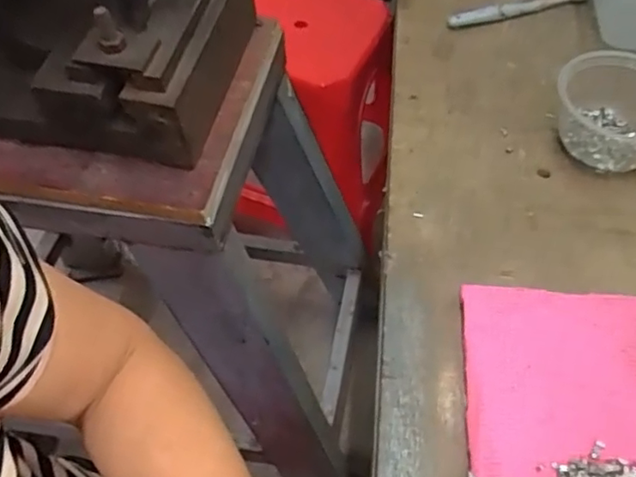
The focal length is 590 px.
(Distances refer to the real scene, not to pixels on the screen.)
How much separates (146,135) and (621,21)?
463 mm

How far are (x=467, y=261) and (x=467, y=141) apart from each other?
13.5cm

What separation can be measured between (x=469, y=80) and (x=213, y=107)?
251 millimetres

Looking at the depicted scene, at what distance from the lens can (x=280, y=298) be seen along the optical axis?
47.20 inches

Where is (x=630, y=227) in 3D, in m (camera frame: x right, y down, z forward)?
(0.264, -0.010, 0.470)

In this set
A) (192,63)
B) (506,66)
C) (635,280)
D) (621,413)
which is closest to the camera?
(621,413)

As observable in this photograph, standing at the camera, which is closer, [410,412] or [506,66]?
[410,412]

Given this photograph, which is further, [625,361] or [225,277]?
[225,277]

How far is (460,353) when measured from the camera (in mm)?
404

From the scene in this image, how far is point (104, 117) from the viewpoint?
0.551 meters

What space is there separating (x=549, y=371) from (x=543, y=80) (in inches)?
13.11

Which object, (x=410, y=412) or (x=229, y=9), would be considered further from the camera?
(x=229, y=9)

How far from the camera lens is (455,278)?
450 mm

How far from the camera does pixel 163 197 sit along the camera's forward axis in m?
0.555

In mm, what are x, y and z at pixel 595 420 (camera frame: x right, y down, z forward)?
(184, 121, 364)

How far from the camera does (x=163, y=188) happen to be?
1.855ft

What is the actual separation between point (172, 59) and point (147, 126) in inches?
2.44

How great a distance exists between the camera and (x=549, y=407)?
1.221ft

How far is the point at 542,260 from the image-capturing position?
45.0 cm

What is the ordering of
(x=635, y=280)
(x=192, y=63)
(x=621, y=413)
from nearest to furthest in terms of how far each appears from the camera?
(x=621, y=413), (x=635, y=280), (x=192, y=63)

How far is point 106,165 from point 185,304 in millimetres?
171

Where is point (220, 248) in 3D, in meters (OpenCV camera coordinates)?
(-0.093, 0.011, 0.598)

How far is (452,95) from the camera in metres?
0.567
